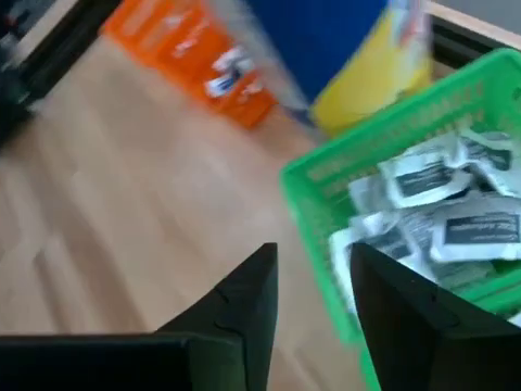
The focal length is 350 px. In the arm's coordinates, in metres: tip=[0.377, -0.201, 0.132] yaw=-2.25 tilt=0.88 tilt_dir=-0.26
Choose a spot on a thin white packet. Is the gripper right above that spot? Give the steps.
Thin white packet: pixel (490, 153)
Where the gripper would land: (398, 305)
Offset right in the picture: about 0.068 m
Offset up in the picture: about 0.080 m
Picture right, in the arm's axes = (cos(yaw), sin(yaw)) = (cos(-2.25), sin(-2.25)) = (-0.628, -0.778)
Picture up, in the arm's axes = (-sin(yaw), cos(yaw)) = (0.778, -0.628)
Move = offset right * picture right + offset up * picture up = 0.068 * (-0.628, -0.778) + 0.080 * (0.778, -0.628) = (0.020, -0.103) m
Target = tip + move = (0.377, -0.201) + (0.020, -0.103) = (0.397, -0.304) m
Distance to move = sqrt(0.020^2 + (-0.103)^2) = 0.105 m
Lined up (within 0.02 m)? 0.105 >= 0.02, so no
